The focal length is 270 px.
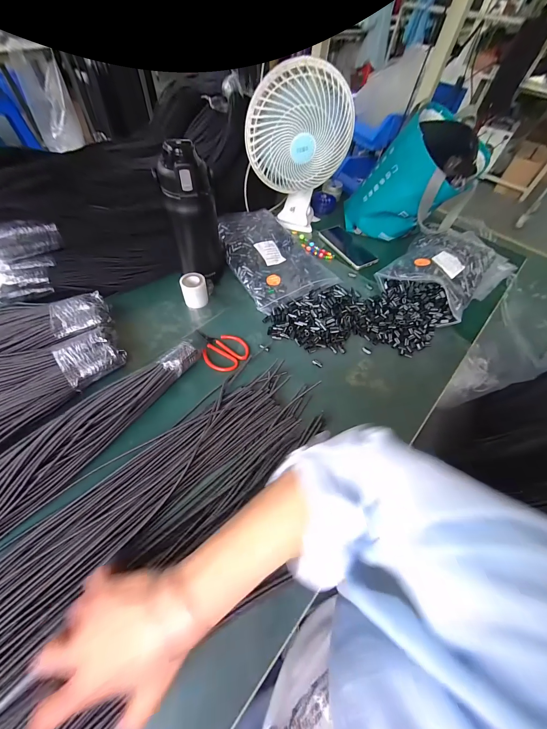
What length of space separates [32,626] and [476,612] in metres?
0.400

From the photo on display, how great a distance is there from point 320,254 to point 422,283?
9.73 inches

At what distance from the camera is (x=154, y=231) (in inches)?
21.87

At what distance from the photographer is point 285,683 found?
0.274 meters

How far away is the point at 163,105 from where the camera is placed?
2.059 ft

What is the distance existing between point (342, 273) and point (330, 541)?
55.9 cm

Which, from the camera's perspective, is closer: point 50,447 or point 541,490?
point 50,447

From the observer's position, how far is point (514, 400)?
1.044 m

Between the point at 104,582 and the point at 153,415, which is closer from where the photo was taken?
the point at 104,582

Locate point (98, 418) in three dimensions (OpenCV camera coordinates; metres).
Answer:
(-0.238, 0.073, 0.360)

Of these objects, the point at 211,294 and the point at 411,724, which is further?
the point at 211,294

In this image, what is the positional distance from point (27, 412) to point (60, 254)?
31.2 centimetres

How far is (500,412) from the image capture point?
1102mm

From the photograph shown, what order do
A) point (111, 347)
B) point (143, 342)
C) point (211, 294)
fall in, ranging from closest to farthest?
point (111, 347), point (143, 342), point (211, 294)

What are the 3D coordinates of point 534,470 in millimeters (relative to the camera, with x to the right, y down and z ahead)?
(693, 281, 704)

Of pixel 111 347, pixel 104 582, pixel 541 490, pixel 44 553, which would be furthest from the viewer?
pixel 541 490

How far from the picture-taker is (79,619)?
9.57 inches

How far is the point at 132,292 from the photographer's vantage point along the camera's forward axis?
0.565m

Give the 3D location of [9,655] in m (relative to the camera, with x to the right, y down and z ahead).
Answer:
(-0.258, 0.284, 0.259)

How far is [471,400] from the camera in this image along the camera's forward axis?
2.982 ft

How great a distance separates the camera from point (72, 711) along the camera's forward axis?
212mm

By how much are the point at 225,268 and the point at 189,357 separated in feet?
0.890

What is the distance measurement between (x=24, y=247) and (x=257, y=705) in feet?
2.360
